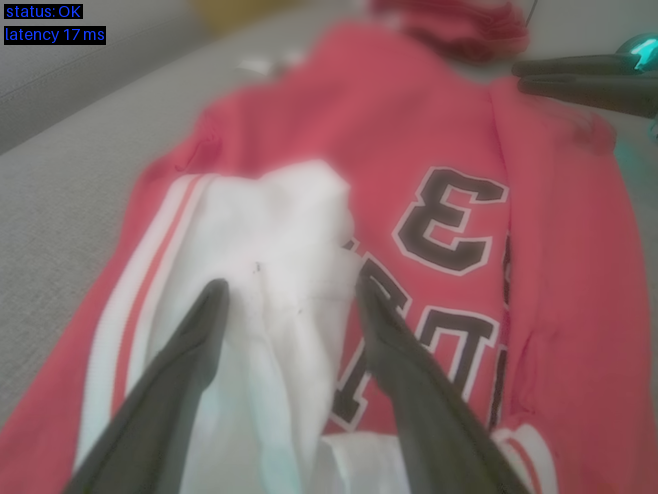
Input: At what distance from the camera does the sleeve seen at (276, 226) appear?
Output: approx. 124 mm
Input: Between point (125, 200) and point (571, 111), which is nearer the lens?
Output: point (125, 200)
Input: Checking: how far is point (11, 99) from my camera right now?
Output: approx. 283 mm
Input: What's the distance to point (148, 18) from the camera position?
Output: approx. 432 mm
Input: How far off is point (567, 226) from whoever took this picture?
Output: approx. 171 mm
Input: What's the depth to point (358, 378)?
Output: approx. 115 mm
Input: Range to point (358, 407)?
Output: approx. 109 mm
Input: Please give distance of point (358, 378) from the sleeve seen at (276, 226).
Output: approx. 61 mm
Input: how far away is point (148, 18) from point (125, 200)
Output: approx. 421 mm
